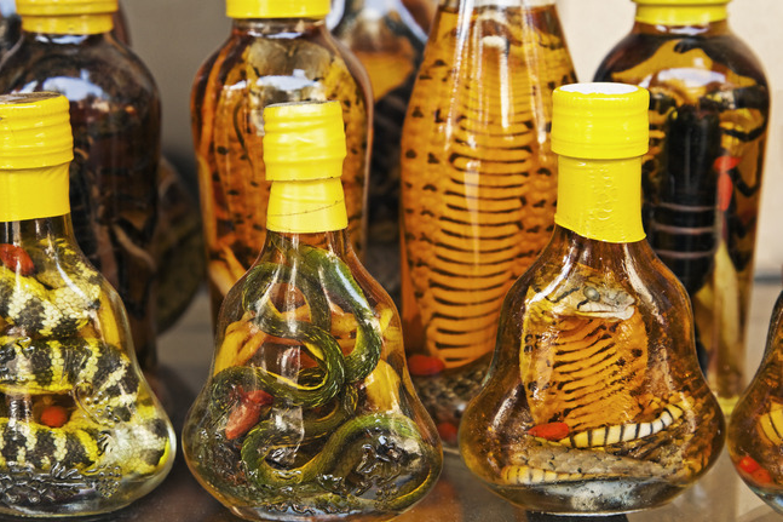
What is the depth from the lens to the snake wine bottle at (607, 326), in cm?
43.9
